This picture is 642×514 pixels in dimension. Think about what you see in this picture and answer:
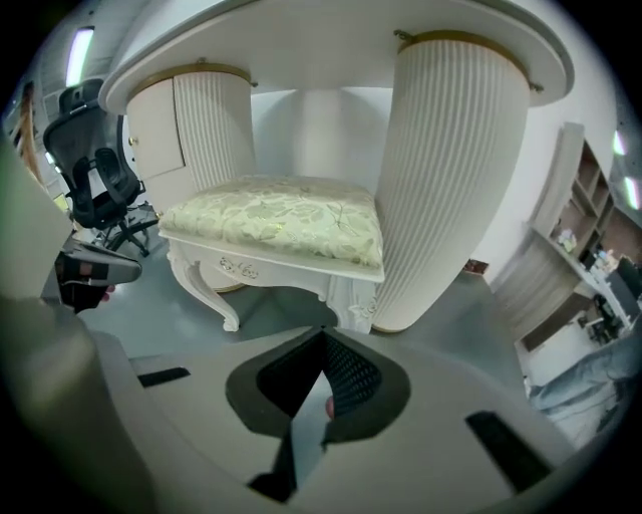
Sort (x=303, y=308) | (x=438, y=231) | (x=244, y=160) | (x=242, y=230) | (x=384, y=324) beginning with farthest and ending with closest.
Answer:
(x=303, y=308)
(x=384, y=324)
(x=244, y=160)
(x=438, y=231)
(x=242, y=230)

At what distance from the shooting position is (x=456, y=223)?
207 mm

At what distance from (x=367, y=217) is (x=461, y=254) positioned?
0.831 feet

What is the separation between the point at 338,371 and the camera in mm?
87

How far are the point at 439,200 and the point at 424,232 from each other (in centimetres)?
6.3

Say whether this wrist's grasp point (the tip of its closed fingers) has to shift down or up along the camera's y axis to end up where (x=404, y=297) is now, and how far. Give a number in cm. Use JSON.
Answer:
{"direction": "down", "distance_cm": 5.3}

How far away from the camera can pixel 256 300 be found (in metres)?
0.521

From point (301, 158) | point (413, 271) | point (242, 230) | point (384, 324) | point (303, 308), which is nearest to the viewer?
point (242, 230)

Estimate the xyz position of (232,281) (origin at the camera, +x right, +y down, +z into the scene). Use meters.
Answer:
(-0.337, 0.099, 0.514)

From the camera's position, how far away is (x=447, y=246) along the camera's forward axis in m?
0.236

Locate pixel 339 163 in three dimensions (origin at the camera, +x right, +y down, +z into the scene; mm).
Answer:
(72, -384, 574)

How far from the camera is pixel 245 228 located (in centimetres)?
14.7

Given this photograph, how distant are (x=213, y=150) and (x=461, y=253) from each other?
0.608 meters

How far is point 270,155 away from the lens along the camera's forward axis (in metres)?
0.615

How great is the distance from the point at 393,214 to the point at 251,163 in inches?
17.14

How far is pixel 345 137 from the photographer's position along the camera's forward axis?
50.6cm

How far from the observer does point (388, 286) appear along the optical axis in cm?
34.5

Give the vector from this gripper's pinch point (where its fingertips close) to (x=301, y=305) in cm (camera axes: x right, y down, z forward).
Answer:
(-6.7, 12.7, 41.5)

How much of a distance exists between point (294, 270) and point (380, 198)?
9.55 inches

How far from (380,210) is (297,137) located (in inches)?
20.84

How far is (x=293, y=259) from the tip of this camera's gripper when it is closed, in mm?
68

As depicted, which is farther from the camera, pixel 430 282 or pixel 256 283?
pixel 430 282

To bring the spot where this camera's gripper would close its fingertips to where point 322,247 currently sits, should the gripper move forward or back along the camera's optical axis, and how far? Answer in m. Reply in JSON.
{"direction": "forward", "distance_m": 0.033}

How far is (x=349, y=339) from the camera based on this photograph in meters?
0.089

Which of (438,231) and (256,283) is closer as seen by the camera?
(256,283)

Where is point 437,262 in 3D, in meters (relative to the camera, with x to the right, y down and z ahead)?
(0.233, 0.015, 0.263)

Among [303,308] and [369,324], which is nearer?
[369,324]
